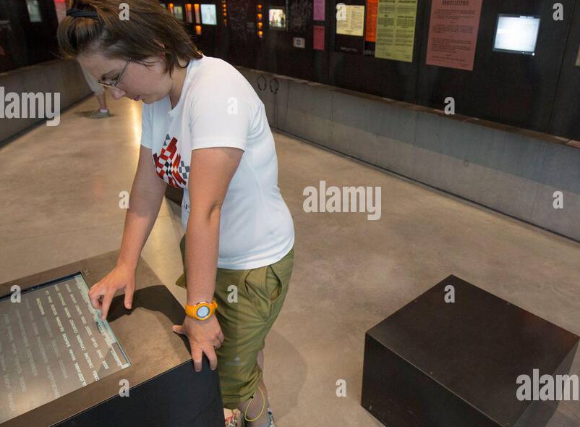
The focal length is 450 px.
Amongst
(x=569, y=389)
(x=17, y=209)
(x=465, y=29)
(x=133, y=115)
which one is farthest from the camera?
(x=133, y=115)

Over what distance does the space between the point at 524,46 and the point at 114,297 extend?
332 cm

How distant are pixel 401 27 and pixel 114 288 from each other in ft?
12.7

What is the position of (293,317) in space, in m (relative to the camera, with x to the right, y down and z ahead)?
(0.04, 0.62, 2.63)

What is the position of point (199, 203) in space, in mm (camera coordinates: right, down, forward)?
(-208, -21, 1090)

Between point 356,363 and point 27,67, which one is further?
point 27,67

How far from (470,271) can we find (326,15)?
11.3 ft

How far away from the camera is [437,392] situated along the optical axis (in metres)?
1.57

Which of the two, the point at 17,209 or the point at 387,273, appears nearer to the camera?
the point at 387,273

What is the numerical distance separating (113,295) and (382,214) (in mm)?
2985

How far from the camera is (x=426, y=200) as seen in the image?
166 inches

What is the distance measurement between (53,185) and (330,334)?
11.9 feet

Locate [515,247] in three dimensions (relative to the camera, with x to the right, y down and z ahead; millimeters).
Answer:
(1781, 265, 3318)

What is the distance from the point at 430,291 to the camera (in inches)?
80.1

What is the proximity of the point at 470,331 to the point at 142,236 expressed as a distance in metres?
1.31

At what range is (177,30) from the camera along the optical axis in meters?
1.22

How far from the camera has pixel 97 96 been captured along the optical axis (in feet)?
26.4

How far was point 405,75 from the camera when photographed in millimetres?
4284

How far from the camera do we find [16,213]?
4.21 meters

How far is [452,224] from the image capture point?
3.71 m

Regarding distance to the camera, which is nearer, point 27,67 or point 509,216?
point 509,216

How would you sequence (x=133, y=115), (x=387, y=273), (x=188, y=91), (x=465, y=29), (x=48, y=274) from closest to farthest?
(x=188, y=91)
(x=48, y=274)
(x=387, y=273)
(x=465, y=29)
(x=133, y=115)

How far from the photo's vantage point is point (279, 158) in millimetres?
5254
